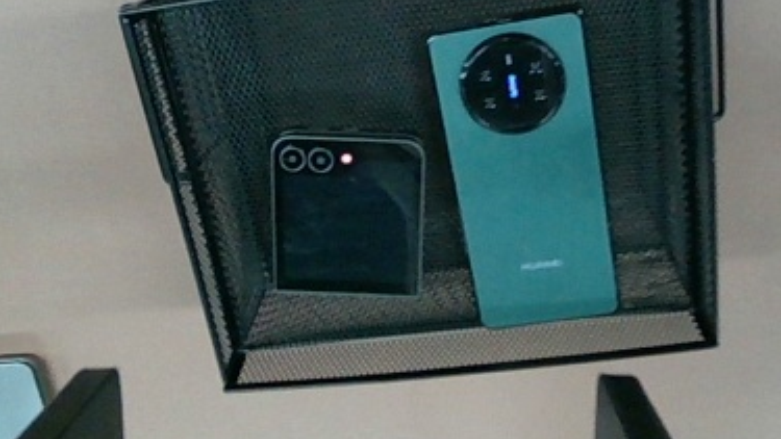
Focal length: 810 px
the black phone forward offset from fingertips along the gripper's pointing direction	0.258 m
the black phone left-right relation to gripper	Left
